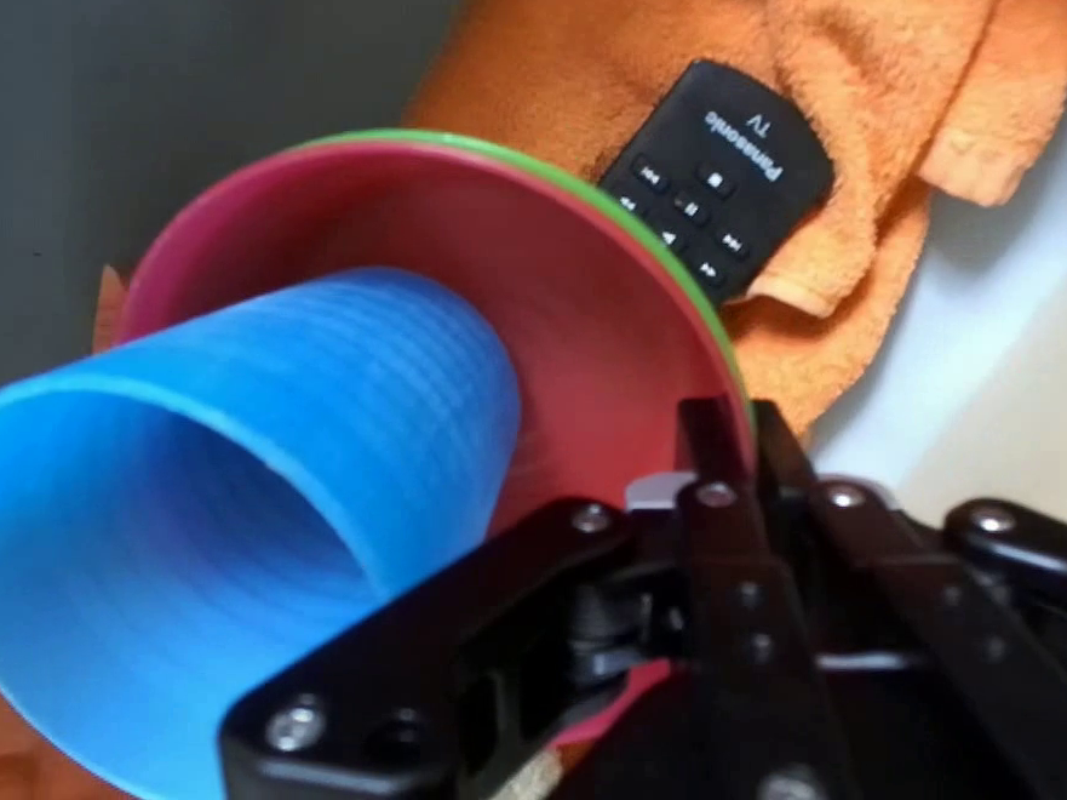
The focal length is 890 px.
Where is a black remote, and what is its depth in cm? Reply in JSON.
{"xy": [720, 171], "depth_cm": 23.8}
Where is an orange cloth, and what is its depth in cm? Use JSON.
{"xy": [913, 26], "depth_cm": 21.8}
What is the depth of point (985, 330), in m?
0.278
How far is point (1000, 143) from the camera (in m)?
0.227
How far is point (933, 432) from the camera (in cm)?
28.5
